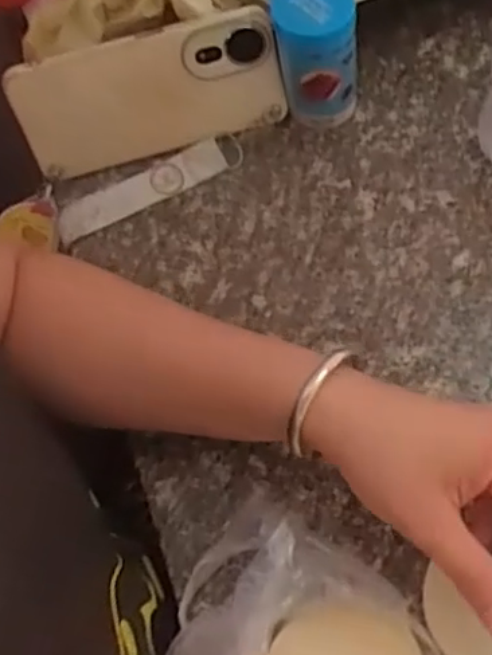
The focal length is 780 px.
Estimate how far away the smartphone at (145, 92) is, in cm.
49.4
